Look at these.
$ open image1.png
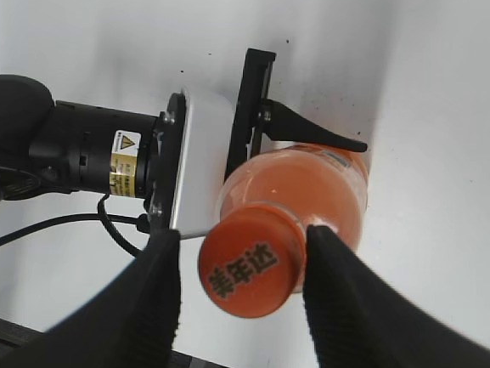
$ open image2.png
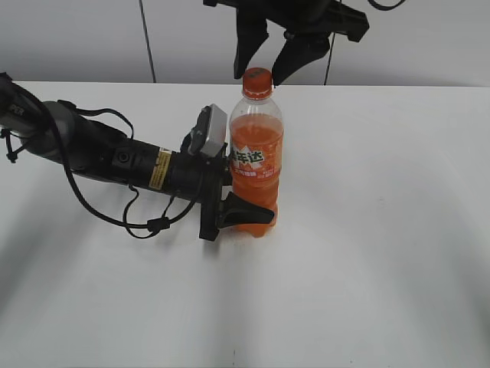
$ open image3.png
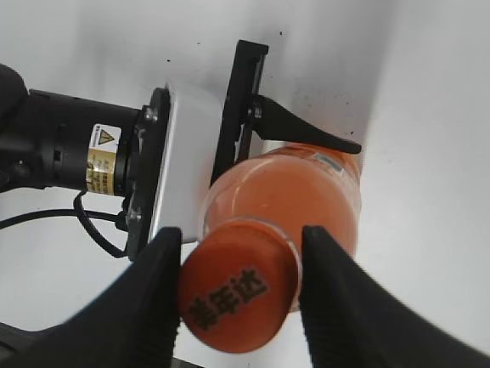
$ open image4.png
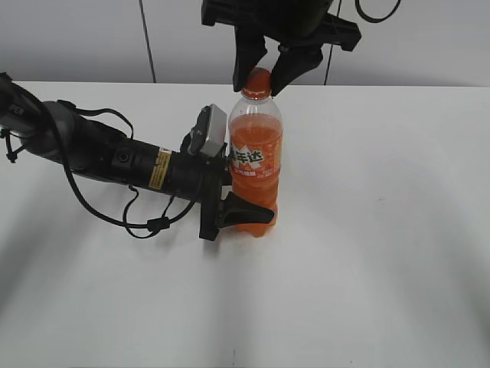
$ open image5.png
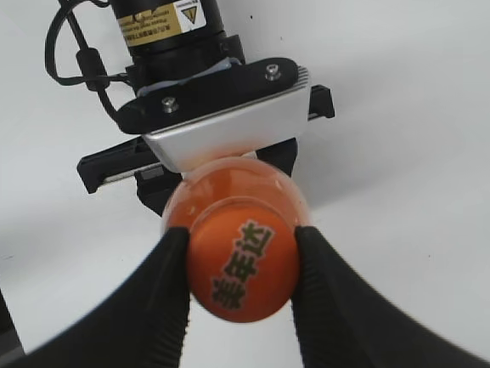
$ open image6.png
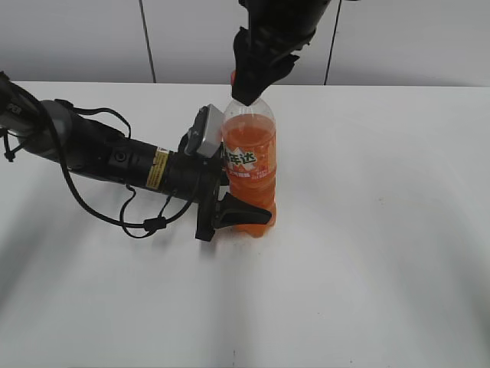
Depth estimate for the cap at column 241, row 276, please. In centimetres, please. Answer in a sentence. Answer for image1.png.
The distance from the camera to the cap at column 241, row 276 is 11.3 centimetres.
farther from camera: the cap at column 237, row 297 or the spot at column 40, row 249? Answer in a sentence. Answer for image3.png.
Between the cap at column 237, row 297 and the spot at column 40, row 249, the object deeper in the scene is the spot at column 40, row 249.
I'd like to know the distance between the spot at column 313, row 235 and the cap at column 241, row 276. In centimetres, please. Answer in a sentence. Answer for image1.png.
The estimated distance from the cap at column 241, row 276 to the spot at column 313, row 235 is 2.2 centimetres.
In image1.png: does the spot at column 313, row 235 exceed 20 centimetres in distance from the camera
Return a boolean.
False
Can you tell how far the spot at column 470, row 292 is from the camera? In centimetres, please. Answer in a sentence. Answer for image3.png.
The spot at column 470, row 292 has a depth from the camera of 32.1 centimetres.
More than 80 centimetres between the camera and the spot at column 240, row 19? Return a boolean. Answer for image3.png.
False
